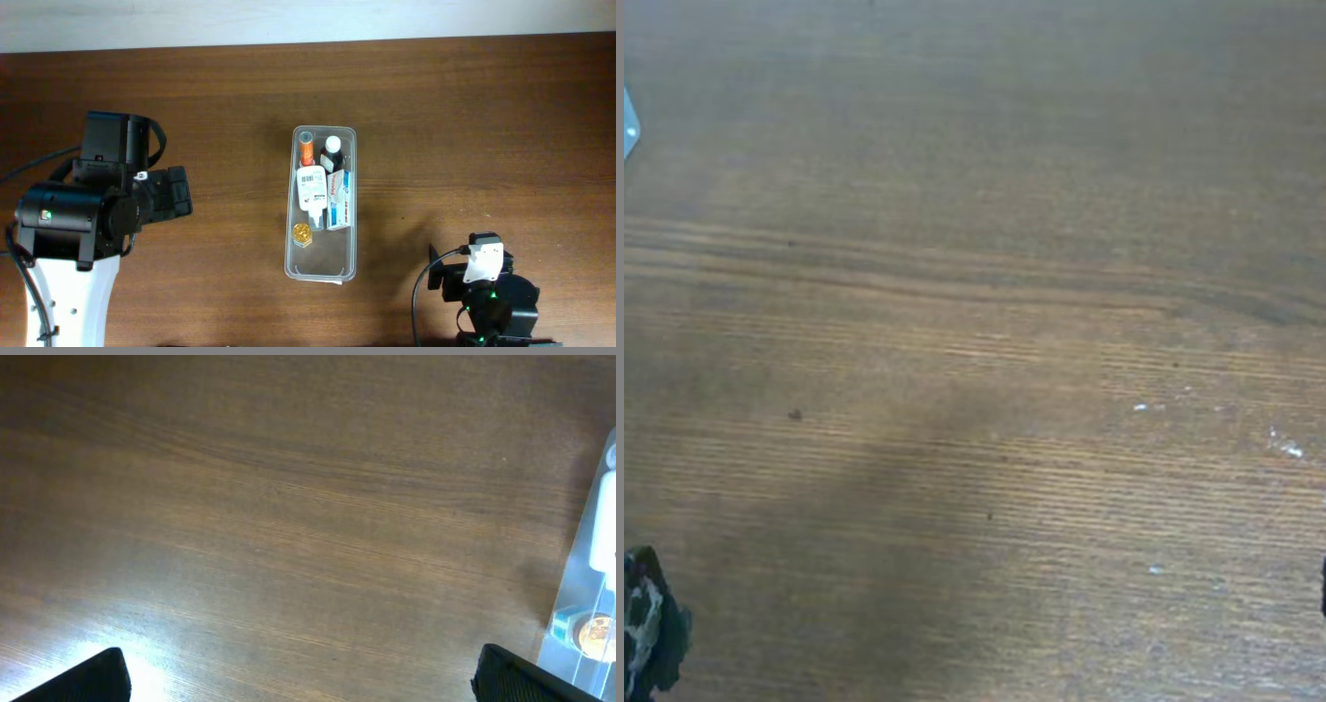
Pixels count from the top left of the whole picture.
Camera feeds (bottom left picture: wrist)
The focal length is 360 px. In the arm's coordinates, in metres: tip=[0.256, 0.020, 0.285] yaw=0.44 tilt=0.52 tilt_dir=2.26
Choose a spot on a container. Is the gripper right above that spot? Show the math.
Container: at (579, 578)
Where the gripper would land: (343, 582)
Offset right in the picture: about 0.231 m
Offset up in the picture: about 0.009 m
Picture right, in the arm's axes = (cos(yaw), sin(yaw)) = (cos(0.44), sin(0.44)) = (0.905, 0.426)
Picture up, in the arm's axes = (-sin(yaw), cos(yaw)) = (-0.426, 0.905)
Move = offset right * picture right + offset up * picture up = 0.231 * (0.905, 0.426) + 0.009 * (-0.426, 0.905) = (0.205, 0.107) m
Goal = tip + move = (0.256, 0.020) + (0.205, 0.107) = (0.461, 0.127) m
Distance to move = sqrt(0.205^2 + 0.107^2) = 0.231 m
Lined up (within 0.02 m)? 0.231 >= 0.02, so no
